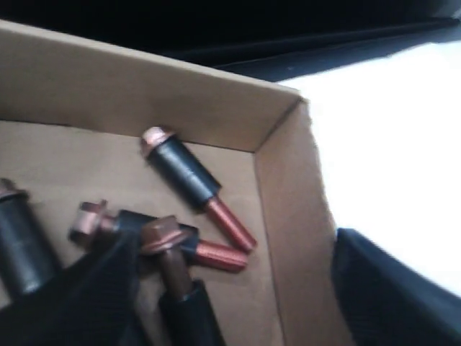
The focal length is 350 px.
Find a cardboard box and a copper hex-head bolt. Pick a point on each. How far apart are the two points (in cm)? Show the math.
Cardboard box: pixel (79, 97), depth: about 14.8 cm
Copper hex-head bolt: pixel (162, 149), depth: about 16.2 cm
Gap in the image plane: about 3.8 cm
Depth gap = 16.2 - 14.8 = 1.4 cm
Straight-line distance = sqrt(gap in the image plane^2 + depth gap^2) = sqrt(3.8^2 + 1.4^2) = 4.0 cm
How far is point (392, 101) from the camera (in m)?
0.30
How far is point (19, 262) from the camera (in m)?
0.12
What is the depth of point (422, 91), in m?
0.33
